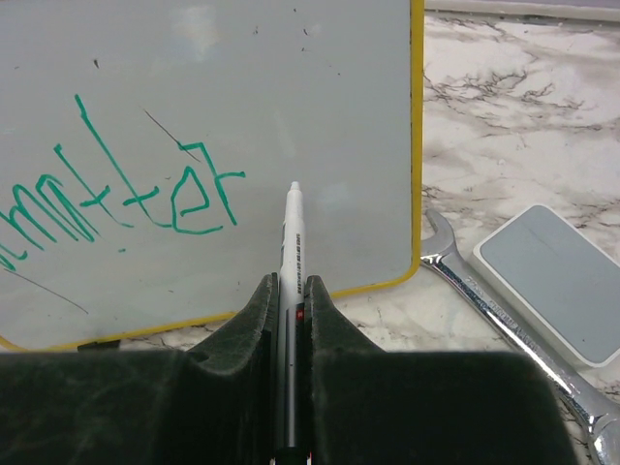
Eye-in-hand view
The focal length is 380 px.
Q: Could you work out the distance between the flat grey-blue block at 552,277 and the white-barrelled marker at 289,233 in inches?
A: 7.7
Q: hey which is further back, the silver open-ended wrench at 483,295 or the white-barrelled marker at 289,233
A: silver open-ended wrench
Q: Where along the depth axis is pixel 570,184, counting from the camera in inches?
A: 11.9
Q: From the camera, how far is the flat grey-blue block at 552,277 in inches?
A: 9.9
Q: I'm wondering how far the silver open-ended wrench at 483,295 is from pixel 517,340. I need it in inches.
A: 1.4
